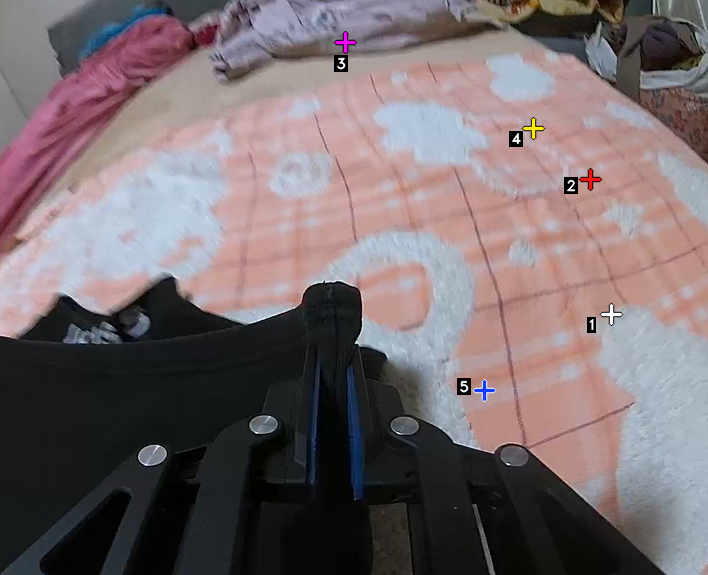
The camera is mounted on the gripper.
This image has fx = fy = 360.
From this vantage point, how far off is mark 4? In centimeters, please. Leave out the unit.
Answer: 27.4
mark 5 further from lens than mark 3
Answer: No
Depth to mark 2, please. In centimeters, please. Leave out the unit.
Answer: 22.0
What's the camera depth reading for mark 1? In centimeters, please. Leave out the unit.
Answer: 15.7
